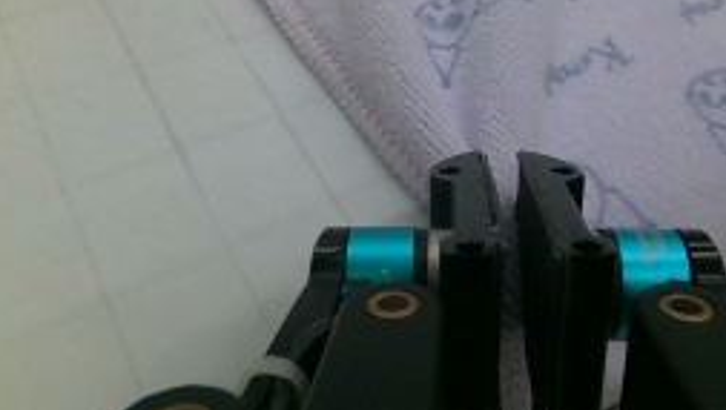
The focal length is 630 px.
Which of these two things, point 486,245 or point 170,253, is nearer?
point 486,245

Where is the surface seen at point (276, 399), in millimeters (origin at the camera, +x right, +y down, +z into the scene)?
(-8, 19, 63)

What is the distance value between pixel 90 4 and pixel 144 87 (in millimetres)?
29

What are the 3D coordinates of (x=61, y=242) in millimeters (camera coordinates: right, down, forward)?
(-49, 6, 110)

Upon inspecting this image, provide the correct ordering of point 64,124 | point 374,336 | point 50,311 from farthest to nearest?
point 64,124
point 50,311
point 374,336

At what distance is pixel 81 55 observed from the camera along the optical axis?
0.134 meters

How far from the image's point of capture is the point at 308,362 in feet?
0.231

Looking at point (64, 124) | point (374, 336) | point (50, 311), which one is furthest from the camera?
point (64, 124)

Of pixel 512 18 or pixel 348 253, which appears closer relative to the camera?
pixel 348 253

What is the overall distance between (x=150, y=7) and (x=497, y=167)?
0.088 m

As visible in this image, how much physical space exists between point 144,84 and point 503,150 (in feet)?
0.241

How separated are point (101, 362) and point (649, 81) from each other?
5.06 inches

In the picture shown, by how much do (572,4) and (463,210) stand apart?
9.9 cm

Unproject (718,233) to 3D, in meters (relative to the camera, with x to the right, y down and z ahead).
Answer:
(0.071, 0.006, 0.118)

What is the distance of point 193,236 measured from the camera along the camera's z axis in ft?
0.368

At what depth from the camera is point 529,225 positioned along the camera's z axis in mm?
89

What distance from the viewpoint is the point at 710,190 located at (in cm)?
12.3

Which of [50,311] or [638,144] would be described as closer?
[50,311]

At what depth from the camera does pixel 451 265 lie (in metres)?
0.076

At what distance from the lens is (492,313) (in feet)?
0.252

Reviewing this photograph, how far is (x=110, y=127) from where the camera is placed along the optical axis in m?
0.124

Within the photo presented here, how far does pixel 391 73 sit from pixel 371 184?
2.1cm

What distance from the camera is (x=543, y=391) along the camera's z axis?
0.271ft
